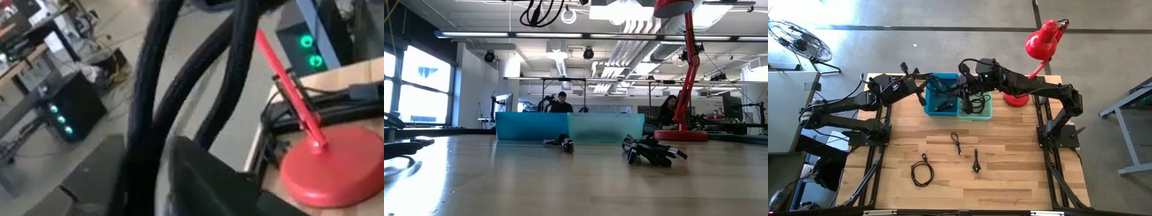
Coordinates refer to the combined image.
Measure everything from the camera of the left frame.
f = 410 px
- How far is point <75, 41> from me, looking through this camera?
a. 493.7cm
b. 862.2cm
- a
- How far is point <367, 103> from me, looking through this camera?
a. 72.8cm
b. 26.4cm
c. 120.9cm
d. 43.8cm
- a
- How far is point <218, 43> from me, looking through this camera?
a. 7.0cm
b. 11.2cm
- b
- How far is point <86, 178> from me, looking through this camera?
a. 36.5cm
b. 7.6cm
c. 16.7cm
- b
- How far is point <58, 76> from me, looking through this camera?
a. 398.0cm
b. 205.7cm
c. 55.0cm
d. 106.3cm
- a
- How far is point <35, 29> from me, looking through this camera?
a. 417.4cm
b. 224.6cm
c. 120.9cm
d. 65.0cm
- a
